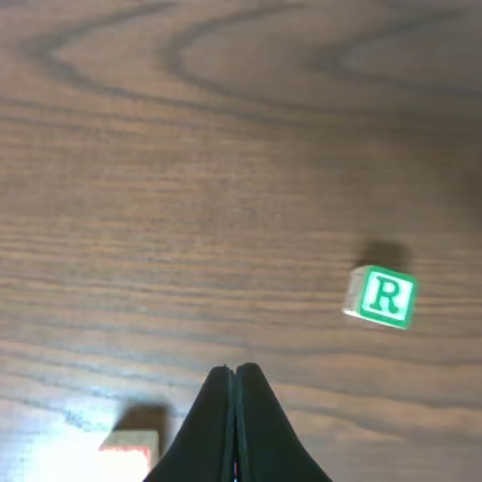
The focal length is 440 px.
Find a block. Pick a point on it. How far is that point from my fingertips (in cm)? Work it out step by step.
Where the fingertips would meet: at (228, 398), depth: about 9.5 cm
Block: at (383, 288), depth: about 24.5 cm
Ahead = object depth - fingertip depth = 24.5 - 9.5 = 15.0 cm
Right of the fingertips: about 8.7 cm
Down from the fingertips: about -0.7 cm
Distance = sqrt(ahead^2 + right^2 + down^2) = sqrt(15.0^2 + 8.7^2 + (-0.7)^2) = 17.4 cm
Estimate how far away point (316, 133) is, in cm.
28.7
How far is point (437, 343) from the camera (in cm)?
27.1
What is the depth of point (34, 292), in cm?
27.5
